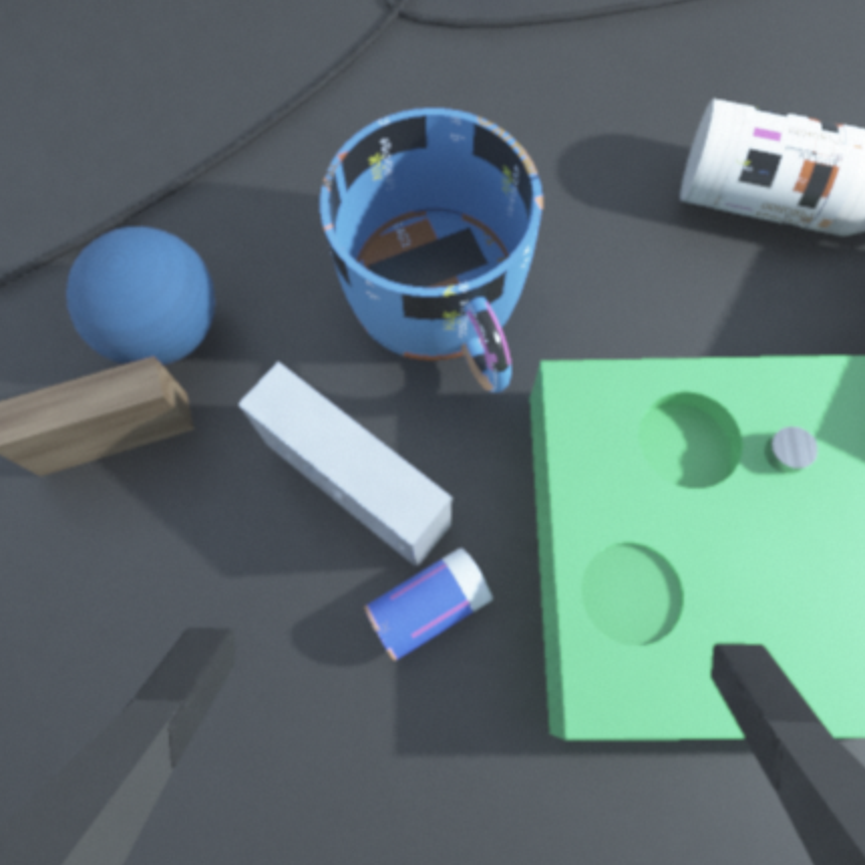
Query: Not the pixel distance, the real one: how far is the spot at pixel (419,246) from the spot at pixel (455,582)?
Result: ~7.1 inches
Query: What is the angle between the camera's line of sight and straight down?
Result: ~18 deg
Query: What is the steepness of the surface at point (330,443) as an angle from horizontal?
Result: ~0 deg
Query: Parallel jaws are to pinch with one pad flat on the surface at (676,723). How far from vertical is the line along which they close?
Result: ~0 deg
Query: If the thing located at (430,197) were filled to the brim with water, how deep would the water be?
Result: ~2.9 inches
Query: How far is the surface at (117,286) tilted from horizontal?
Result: ~20 deg
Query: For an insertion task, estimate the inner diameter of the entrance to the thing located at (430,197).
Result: ~3.5 inches
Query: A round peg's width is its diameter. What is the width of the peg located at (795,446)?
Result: ~0.7 inches
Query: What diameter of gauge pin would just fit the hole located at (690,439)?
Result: ~1.7 inches
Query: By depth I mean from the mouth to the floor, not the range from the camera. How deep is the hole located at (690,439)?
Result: ~0.6 inches
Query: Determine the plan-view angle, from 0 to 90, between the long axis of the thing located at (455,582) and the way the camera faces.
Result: ~62 deg
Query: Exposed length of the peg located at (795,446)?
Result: ~0.4 inches
